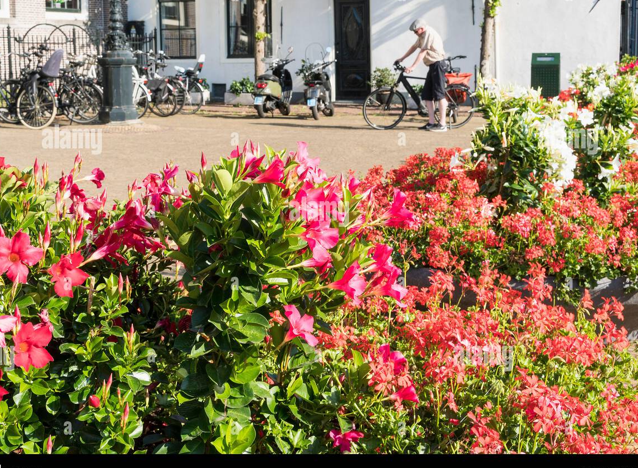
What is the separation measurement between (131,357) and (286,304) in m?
0.37

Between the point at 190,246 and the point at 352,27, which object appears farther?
the point at 352,27

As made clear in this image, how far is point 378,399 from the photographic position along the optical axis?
216 cm

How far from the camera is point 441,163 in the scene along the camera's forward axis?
16.1 ft

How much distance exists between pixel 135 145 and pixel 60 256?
10556mm

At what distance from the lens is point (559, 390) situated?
2.33 metres

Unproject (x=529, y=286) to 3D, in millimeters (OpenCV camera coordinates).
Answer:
(726, 181, 3029)

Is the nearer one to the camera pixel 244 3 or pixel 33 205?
pixel 33 205

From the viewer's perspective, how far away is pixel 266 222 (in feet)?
6.00

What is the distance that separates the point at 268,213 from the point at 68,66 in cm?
1475

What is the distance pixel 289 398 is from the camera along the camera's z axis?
2139mm

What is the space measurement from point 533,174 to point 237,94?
17.1 m

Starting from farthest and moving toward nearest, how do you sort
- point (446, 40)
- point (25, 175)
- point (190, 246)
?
point (446, 40), point (25, 175), point (190, 246)

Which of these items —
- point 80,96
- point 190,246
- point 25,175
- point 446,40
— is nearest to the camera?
point 190,246

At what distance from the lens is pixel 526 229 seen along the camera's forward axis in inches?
154

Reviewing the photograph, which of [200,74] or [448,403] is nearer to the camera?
[448,403]

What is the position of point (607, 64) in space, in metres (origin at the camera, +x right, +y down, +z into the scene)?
(2.81, -1.65, 8.58)

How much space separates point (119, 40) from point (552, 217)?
11674mm

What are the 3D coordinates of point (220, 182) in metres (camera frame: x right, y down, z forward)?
(-0.21, -0.11, 1.86)

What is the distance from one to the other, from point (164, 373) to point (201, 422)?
22 centimetres

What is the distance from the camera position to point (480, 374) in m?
2.38

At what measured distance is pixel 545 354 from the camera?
2590 mm
